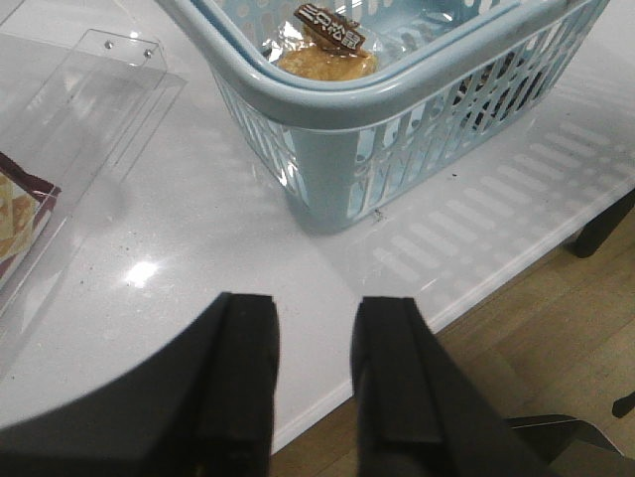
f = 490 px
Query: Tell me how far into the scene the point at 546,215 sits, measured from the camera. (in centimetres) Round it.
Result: around 39 cm
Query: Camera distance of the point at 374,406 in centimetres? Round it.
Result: around 8 cm
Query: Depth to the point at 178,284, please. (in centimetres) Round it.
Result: around 38 cm
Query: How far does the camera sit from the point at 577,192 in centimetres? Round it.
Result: around 40 cm
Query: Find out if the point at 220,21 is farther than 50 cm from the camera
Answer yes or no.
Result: no
